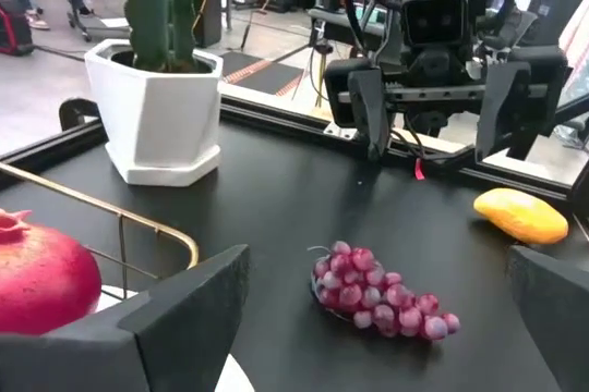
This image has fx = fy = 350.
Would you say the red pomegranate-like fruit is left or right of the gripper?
With respect to the fingers, the red pomegranate-like fruit is located on the left.
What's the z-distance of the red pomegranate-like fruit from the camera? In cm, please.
The camera's distance to the red pomegranate-like fruit comes out to 16.6 cm.
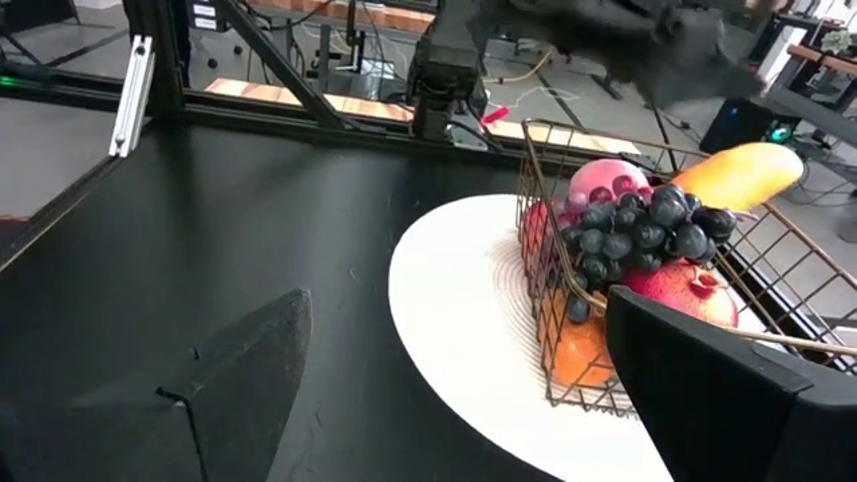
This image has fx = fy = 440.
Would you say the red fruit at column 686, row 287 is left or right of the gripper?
With respect to the fingers, the red fruit at column 686, row 287 is located on the right.
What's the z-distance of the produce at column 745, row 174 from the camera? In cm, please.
The camera's distance to the produce at column 745, row 174 comes out to 35.7 cm.
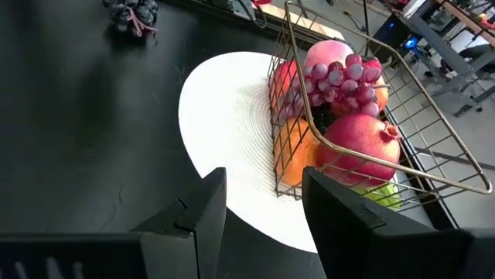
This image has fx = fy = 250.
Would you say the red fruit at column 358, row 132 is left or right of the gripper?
With respect to the fingers, the red fruit at column 358, row 132 is located on the right.
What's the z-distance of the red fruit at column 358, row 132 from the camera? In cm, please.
The camera's distance to the red fruit at column 358, row 132 comes out to 24.4 cm.
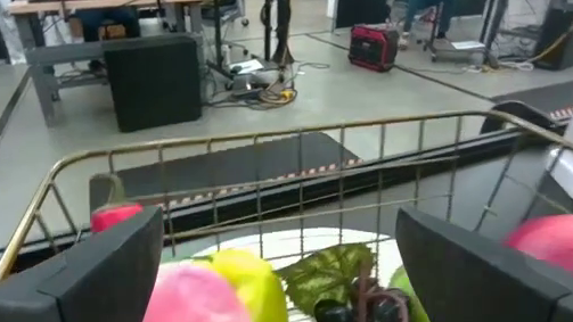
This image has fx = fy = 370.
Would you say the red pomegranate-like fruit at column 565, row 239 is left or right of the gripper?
With respect to the fingers, the red pomegranate-like fruit at column 565, row 239 is located on the right.
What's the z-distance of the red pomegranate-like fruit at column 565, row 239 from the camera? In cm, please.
The camera's distance to the red pomegranate-like fruit at column 565, row 239 comes out to 15.2 cm.
